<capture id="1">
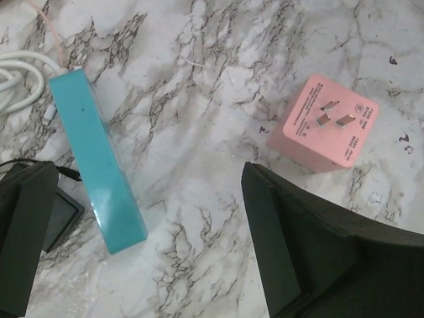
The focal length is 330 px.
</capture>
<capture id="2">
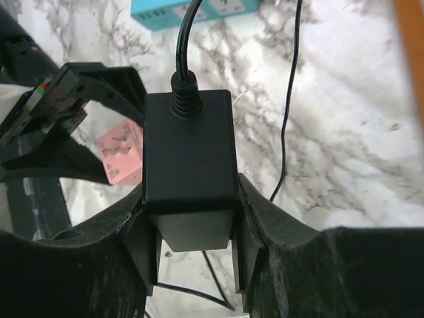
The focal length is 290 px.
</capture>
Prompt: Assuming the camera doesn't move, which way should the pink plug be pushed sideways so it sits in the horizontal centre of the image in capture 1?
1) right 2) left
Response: 2

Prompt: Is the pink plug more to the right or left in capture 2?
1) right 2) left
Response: 2

